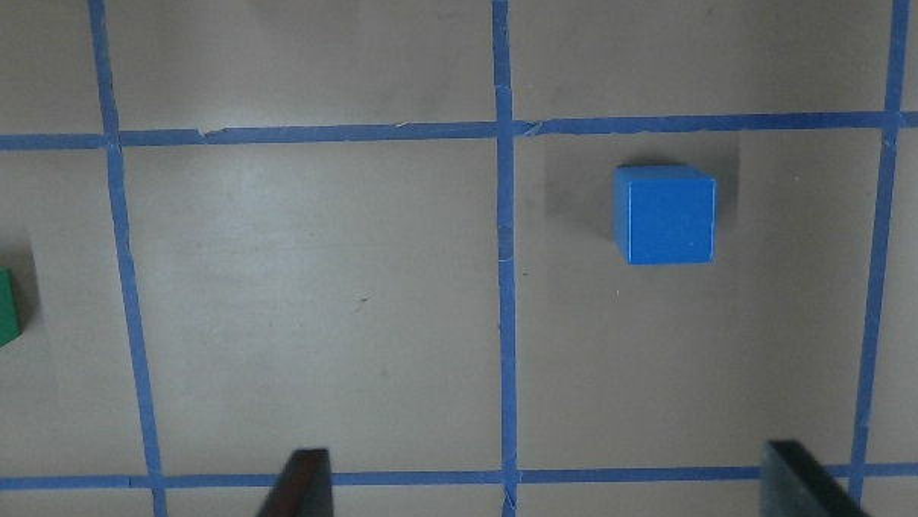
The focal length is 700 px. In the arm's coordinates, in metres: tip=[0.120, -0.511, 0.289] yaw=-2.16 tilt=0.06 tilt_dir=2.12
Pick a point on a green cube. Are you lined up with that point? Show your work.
Green cube: pixel (8, 310)
Spot straight below the gripper: (520, 230)
Error right in the picture ≈ -0.334 m
Error up in the picture ≈ -0.048 m
Picture right, in the arm's axes = (cos(yaw), sin(yaw)) = (cos(-2.16), sin(-2.16)) = (-0.556, -0.831)
Picture up, in the arm's axes = (-sin(yaw), cos(yaw)) = (0.831, -0.556)
Move = error right · picture right + error up · picture up = -0.334 · (-0.556, -0.831) + (-0.048) · (0.831, -0.556) = (0.146, 0.304) m
New position = tip + move = (0.120, -0.511) + (0.146, 0.304) = (0.266, -0.207) m
Length of the move = √(0.146² + 0.304²) = 0.337 m
Lined up (within 0.02 m)? 0.337 ≥ 0.02, so no
